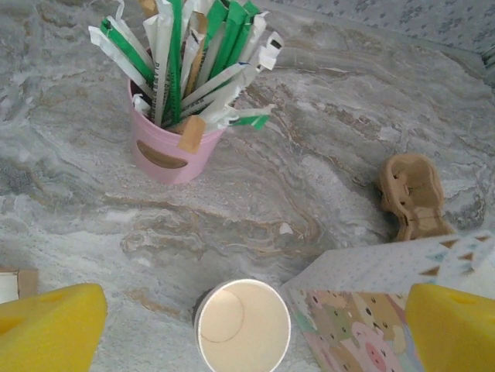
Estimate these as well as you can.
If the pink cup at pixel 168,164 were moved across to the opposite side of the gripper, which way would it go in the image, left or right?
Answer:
right
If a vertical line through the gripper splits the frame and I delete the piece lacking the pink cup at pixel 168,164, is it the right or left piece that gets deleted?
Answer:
right
